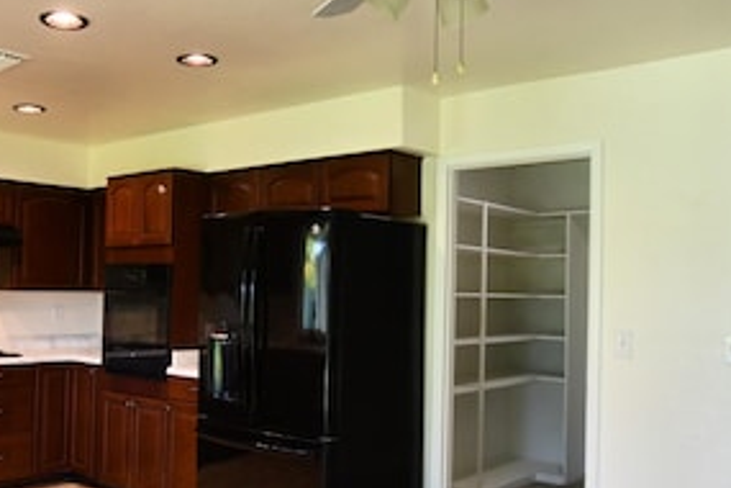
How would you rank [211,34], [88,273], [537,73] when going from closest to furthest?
[211,34]
[537,73]
[88,273]

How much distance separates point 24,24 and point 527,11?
75.6 inches

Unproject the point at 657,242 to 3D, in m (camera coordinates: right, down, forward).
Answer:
(1.25, 0.00, 3.62)

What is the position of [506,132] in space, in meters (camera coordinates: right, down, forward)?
(0.68, -0.56, 4.09)

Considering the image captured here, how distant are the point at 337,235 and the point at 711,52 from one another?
68.7 inches

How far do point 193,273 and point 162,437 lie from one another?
100 centimetres

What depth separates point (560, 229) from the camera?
5991 millimetres

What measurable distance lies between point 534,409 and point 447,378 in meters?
2.15

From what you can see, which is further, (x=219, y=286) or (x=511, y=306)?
(x=511, y=306)

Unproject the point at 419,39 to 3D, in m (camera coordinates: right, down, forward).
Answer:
(0.20, -0.82, 3.26)

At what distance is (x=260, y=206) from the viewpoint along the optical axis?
14.7 feet

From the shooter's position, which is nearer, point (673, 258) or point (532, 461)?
point (673, 258)

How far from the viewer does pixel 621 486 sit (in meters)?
3.65

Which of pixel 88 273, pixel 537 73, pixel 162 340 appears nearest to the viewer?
pixel 537 73

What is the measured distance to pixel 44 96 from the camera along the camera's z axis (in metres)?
4.15

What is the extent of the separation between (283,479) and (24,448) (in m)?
2.14

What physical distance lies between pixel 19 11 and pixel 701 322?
3.02 m

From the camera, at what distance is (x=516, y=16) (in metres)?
3.03

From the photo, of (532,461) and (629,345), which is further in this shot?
(532,461)

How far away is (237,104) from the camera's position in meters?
4.36

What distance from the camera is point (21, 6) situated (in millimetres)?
2787

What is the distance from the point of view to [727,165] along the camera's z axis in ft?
11.4

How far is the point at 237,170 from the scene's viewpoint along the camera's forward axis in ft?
15.3
